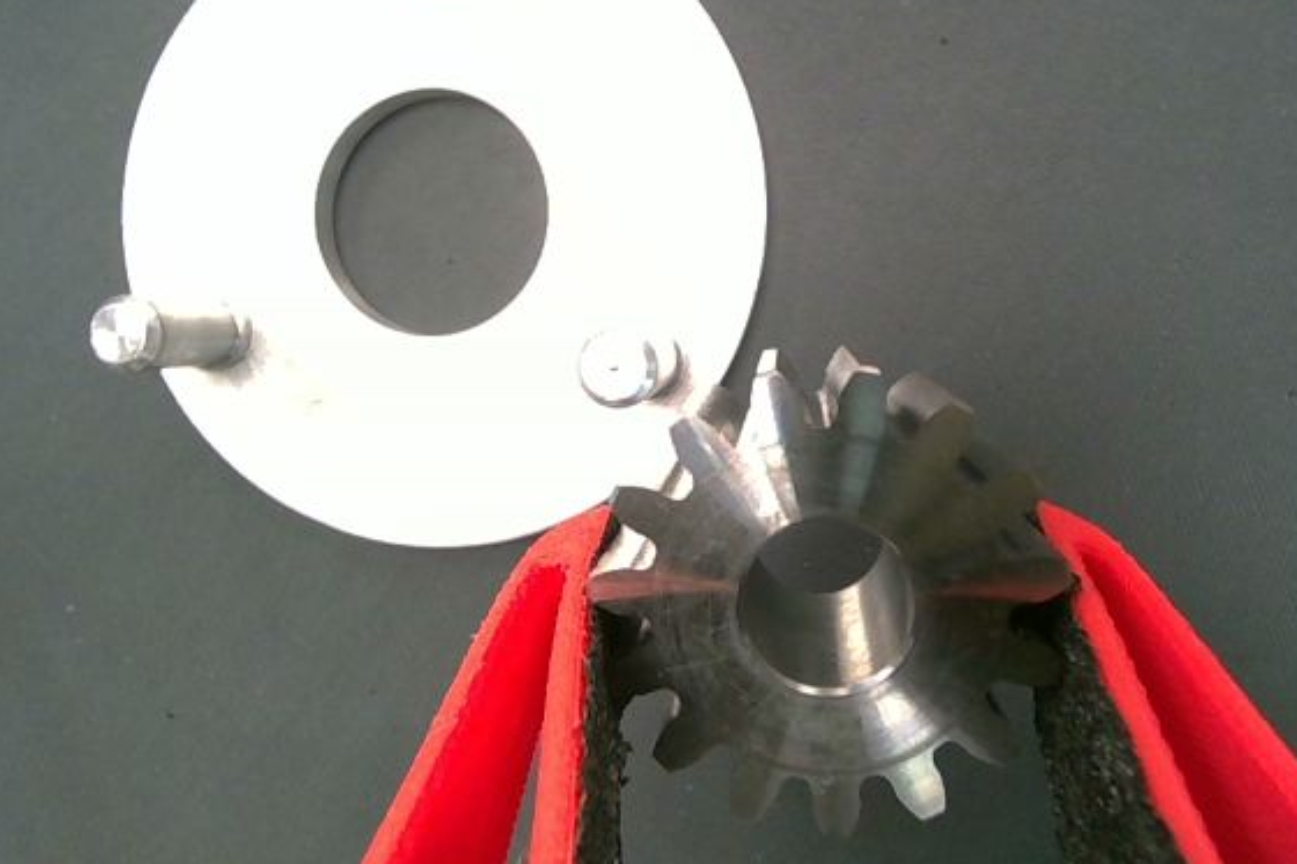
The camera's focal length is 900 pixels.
To fit around the carrier pins, the fingers should spread 0.013 m.
The camera sees the carrier pins at a depth of 0.151 m.
